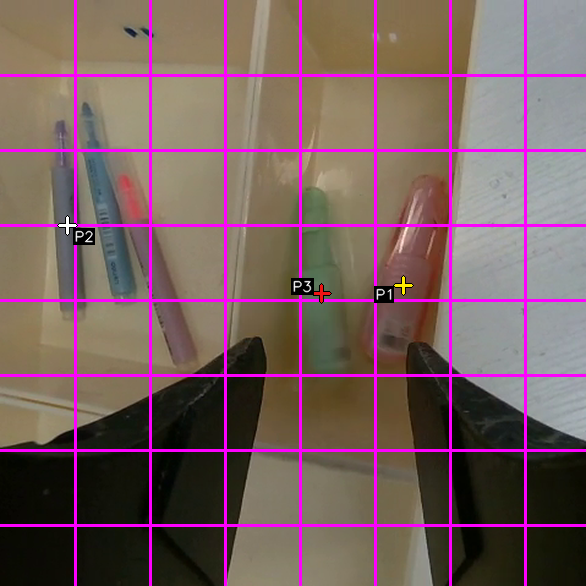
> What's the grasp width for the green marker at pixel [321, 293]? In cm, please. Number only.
2.3
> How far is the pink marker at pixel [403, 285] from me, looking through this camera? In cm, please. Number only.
21.3
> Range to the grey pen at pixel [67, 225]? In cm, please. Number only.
25.2
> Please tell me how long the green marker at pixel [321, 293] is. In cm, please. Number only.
8.9
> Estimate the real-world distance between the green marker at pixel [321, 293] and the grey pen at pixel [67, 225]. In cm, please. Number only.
14.4
